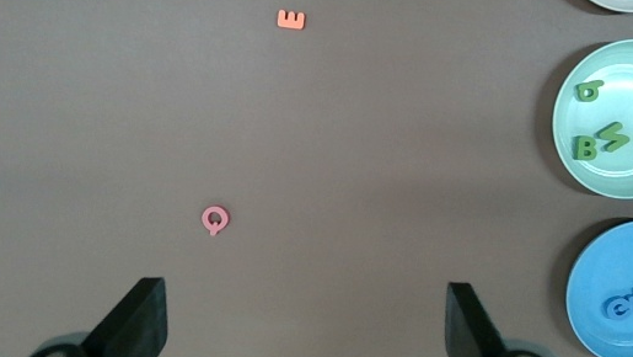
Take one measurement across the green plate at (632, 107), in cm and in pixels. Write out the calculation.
Physical size ≈ 19.7 cm
Opposite edges: (631, 40), (631, 197)
Size in the image = 197 − 40 = 157 px
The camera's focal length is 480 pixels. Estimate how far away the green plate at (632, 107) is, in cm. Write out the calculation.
Depth = focal length × physical size ÷ size in the image = 480 × 19.7 ÷ 157 = 60.2 cm
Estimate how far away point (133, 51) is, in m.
0.592
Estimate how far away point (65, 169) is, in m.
0.607
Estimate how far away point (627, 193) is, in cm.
59.9
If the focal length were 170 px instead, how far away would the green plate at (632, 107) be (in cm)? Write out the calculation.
Depth = focal length × physical size ÷ size in the image = 170 × 19.7 ÷ 157 = 21.3 cm
